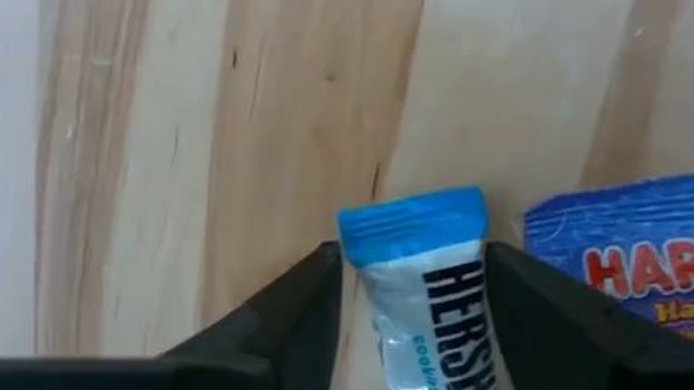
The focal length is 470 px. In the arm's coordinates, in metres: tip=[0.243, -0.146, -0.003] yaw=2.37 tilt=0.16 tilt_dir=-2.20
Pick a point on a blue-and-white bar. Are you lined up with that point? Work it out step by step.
Blue-and-white bar: at (421, 292)
Where the gripper would land: (416, 261)
Error right in the image ≈ 0.000 m
Error up in the image ≈ -0.003 m
Image right, in the arm's axes = (cos(yaw), sin(yaw)) = (cos(2.37), sin(2.37)) = (-0.717, 0.697)
Image up, in the arm's axes = (-sin(yaw), cos(yaw)) = (-0.697, -0.717)
Move = error right · image right + error up · image up = 0.000 · (-0.717, 0.697) + (-0.003) · (-0.697, -0.717) = (0.002, 0.002) m
Target = tip + move = (0.243, -0.146) + (0.002, 0.002) = (0.245, -0.144) m
Length of the move = √(0.002² + 0.002²) = 0.003 m
Lined up (within 0.02 m)? 0.003 < 0.02, so yes
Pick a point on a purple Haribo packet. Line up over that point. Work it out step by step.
Purple Haribo packet: at (687, 262)
Where the gripper would land: (416, 261)
Error right in the image ≈ 0.061 m
Error up in the image ≈ 0.001 m
Image right, in the arm's axes = (cos(yaw), sin(yaw)) = (cos(2.37), sin(2.37)) = (-0.717, 0.697)
Image up, in the arm's axes = (-sin(yaw), cos(yaw)) = (-0.697, -0.717)
Move = error right · image right + error up · image up = 0.061 · (-0.717, 0.697) + 0.001 · (-0.697, -0.717) = (-0.044, 0.042) m
Target = tip + move = (0.243, -0.146) + (-0.044, 0.042) = (0.199, -0.104) m
Length of the move = √((-0.044)² + 0.042²) = 0.061 m
Lined up before moving (within 0.02 m)? 0.061 ≥ 0.02, so no
